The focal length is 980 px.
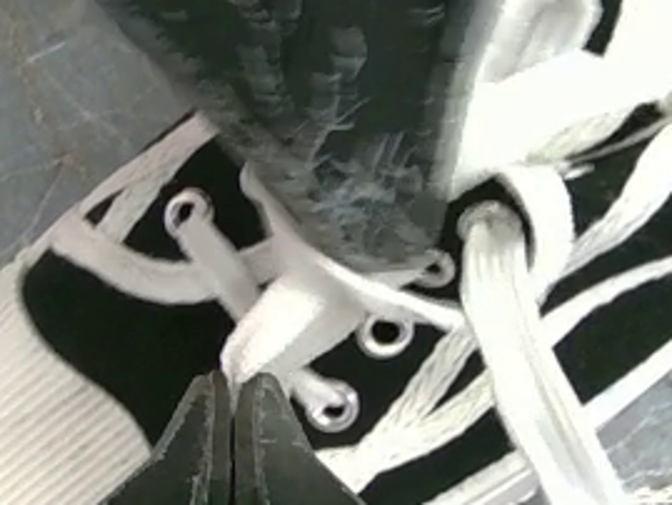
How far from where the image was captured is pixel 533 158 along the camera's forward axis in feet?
0.470

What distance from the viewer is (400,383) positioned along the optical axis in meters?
0.165

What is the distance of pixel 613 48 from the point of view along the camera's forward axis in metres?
0.142

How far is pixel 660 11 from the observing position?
142 mm

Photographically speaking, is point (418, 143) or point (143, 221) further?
point (143, 221)

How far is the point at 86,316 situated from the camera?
0.566ft

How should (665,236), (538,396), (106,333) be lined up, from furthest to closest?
(106,333) > (665,236) > (538,396)

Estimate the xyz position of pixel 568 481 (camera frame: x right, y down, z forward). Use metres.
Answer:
(0.030, 0.029, 0.128)

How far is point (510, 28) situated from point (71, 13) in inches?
4.91

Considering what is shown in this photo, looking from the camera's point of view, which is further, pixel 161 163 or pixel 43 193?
pixel 43 193

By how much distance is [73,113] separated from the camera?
220mm

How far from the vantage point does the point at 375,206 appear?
0.122 m

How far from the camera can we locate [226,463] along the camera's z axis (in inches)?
4.38

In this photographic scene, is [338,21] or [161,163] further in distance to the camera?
[161,163]

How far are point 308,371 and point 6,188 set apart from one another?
0.097 m

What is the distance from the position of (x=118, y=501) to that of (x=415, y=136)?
0.055 meters

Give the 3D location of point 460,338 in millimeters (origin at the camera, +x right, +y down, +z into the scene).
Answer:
(20, 14, 163)

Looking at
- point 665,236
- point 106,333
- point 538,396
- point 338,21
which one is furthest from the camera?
point 106,333

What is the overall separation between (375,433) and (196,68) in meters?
0.083

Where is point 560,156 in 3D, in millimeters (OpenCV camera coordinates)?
(32, -14, 145)

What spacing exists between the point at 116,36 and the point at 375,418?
4.33 inches

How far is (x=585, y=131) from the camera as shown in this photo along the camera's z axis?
14.3cm

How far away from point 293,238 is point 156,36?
0.061 m
